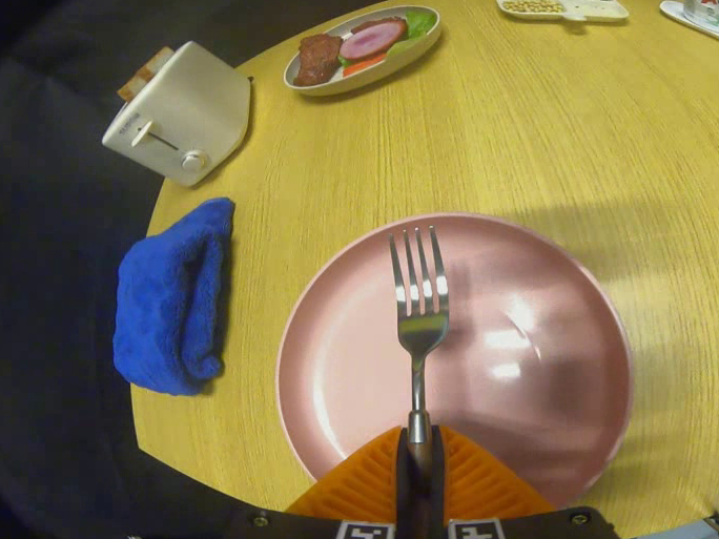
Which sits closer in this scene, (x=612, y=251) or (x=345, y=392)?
(x=612, y=251)

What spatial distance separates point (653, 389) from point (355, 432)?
0.561 ft

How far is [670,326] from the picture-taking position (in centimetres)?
12.0

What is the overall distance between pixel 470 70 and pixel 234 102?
280 millimetres

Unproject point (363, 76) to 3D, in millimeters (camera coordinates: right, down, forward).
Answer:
(-6, -214, 284)

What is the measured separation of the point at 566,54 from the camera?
0.22m

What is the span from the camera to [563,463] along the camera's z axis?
119 mm

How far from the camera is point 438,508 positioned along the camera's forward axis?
0.07 meters

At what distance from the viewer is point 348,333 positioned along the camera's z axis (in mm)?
209

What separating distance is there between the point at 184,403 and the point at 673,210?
17.17 inches

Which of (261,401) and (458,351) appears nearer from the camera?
(458,351)

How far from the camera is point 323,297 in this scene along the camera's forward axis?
0.21m

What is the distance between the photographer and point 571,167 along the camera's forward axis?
180 millimetres

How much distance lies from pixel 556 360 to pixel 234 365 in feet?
0.78

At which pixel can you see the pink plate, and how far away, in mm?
(552,368), 143 mm

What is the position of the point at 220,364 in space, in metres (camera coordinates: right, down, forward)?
(-0.119, 0.086, 0.262)

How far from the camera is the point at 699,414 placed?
0.303ft

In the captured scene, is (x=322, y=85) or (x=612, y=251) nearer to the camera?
(x=612, y=251)

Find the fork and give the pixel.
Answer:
(419, 310)
